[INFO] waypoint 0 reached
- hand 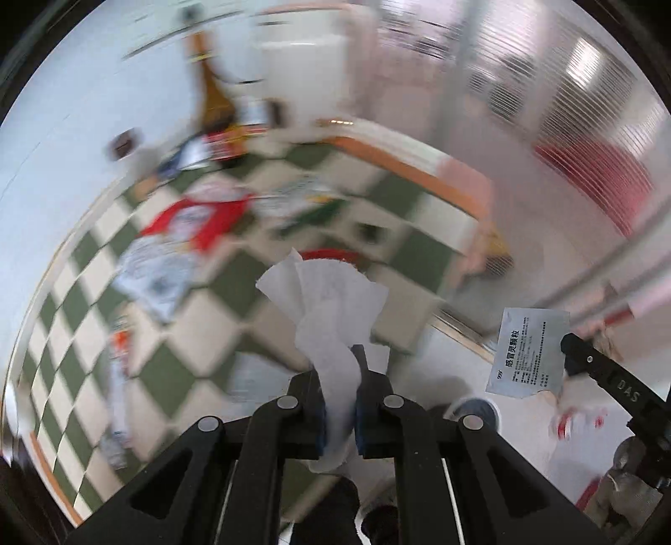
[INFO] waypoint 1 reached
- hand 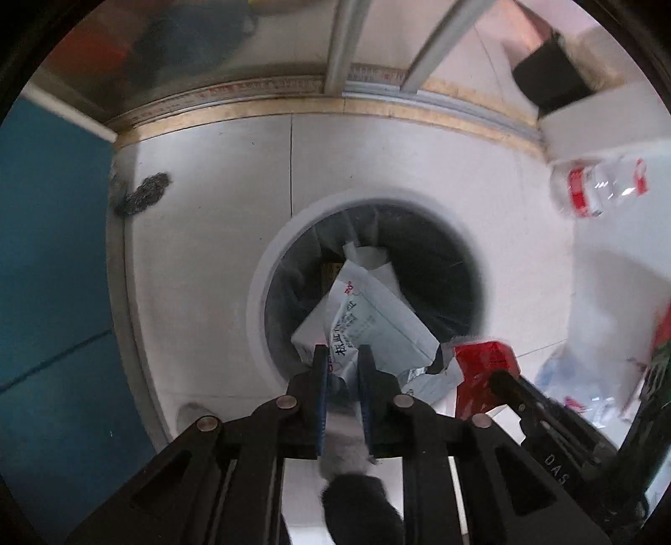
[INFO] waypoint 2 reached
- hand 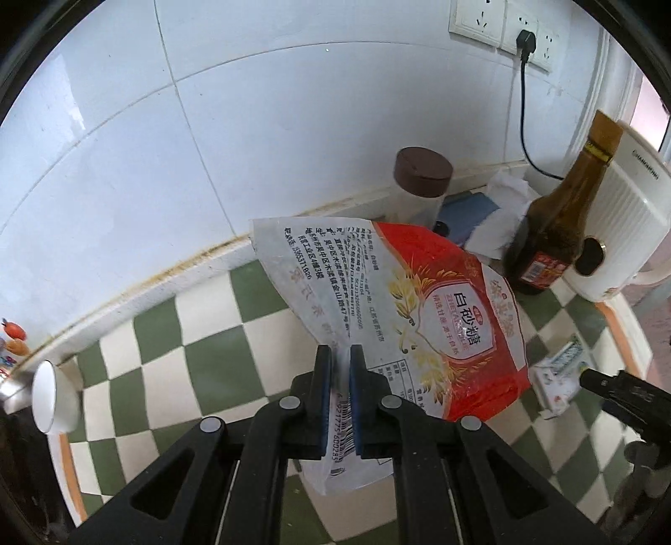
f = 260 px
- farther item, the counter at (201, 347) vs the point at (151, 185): The counter at (201, 347)
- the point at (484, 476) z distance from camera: 1.6 inches
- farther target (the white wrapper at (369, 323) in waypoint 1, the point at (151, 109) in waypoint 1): The point at (151, 109) in waypoint 1
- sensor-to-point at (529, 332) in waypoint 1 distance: 25.4 inches
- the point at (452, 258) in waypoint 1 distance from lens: 11.0 inches
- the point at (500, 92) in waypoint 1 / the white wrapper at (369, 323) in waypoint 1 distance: 36.9 inches
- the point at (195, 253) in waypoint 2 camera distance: 10.3 inches
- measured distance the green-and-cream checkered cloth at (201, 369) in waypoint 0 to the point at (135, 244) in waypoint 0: 10.0 inches
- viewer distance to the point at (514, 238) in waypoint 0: 23.5 inches
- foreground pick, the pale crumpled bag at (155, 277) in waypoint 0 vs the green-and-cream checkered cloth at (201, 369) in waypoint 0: The green-and-cream checkered cloth
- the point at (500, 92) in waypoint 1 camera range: 21.5 inches
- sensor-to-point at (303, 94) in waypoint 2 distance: 6.9 inches
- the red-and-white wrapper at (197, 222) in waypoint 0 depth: 13.5 inches
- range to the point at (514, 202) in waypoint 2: 13.2 inches
